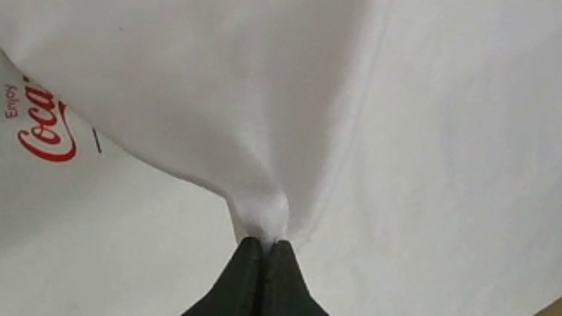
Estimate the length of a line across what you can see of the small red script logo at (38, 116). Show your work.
Actual size ≈ 3.1 cm
Edge pixels: (22, 88), (65, 163)
Size in pixels = √((65 − 22)² + (163 − 88)²) = 86 px
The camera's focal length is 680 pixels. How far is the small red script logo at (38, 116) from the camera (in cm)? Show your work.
Distance = focal length × actual size / size in pixels = 680 × 3.1 / 86 = 24.5 cm
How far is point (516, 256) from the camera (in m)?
0.483
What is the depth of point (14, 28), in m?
0.221
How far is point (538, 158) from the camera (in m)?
0.472
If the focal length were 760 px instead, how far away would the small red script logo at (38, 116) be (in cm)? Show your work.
Distance = focal length × actual size / size in pixels = 760 × 3.1 / 86 = 27.4 cm
